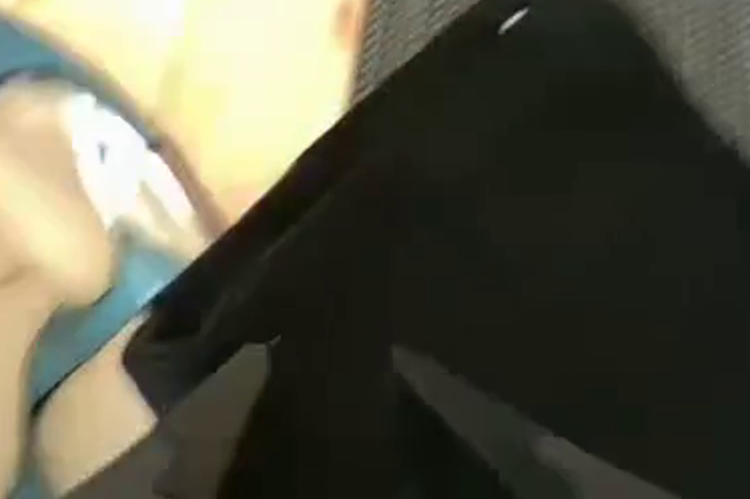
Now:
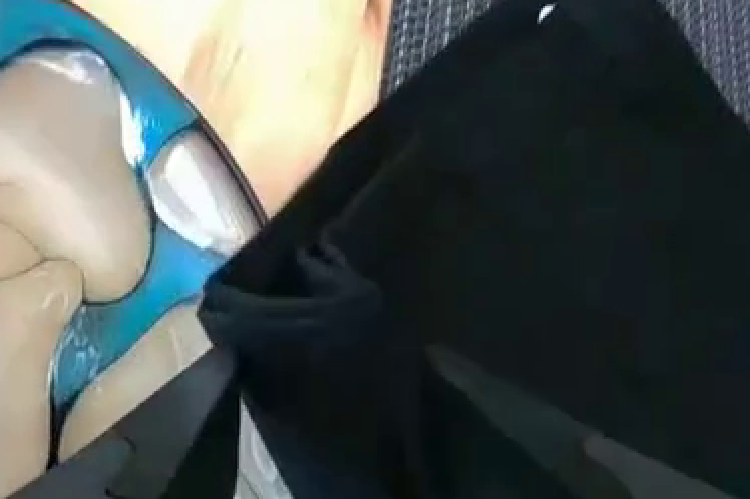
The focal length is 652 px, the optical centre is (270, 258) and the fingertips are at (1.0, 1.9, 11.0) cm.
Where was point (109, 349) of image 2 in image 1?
[82, 347]
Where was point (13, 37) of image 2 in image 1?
out of view
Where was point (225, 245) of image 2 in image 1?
[186, 253]
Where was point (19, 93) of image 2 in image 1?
[0, 118]
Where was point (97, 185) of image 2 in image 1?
[70, 203]
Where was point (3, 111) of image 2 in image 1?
out of view
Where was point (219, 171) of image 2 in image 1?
[178, 186]
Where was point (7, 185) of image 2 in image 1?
out of view
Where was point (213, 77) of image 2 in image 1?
[183, 94]
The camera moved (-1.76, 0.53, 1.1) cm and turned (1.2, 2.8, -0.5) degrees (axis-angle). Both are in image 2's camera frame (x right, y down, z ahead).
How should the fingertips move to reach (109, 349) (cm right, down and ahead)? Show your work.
Same point in image 1: (82, 347)
Lens distortion: small
With the camera's turn undone = (82, 347) rotated by (-1.2, -2.8, 0.5) degrees = (45, 361)
Shift in x = 45 - 109 = -64 px
Pixels from centre = 45 - 270 = -225 px
Depth = (focal length * move right - pixels from centre * move ahead) / shift = (652 * (-1.76) - (-225) * 1.1) / (-64) = (-1147.52 - (-247.5)) / (-64) = -900.02 / (-64) = 14.1 cm
Right of the camera = (x - centre x) * depth / focal length = (109 - 270) * 14.1 / 652 = -3.5 cm
Down from the camera = (y - centre y) * depth / focal length = (349 - 258) * 14.1 / 652 = 2.0 cm
Offset = (right, down, depth) - fingertips = (-3.5, 2.0, 14.1) - (1.0, 1.9, 11.0) = (-4.5, 0.1, 3.1) cm
Between the fingers? no
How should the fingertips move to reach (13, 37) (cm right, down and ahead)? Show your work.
Same point in image 1: out of view, so can't triangulate
Depth ~ 14.1 cm
Right of the camera = (x - centre x) * depth / focal length = (13 - 270) * 14.1 / 652 = -5.6 cm
Down from the camera = (y - centre y) * depth / focal length = (37 - 258) * 14.1 / 652 = -4.8 cm
Offset = (right, down, depth) - fingertips = (-5.6, -4.8, 14.1) - (1.0, 1.9, 11.0) = (-6.6, -6.7, 3.1) cm
Between the fingers? no
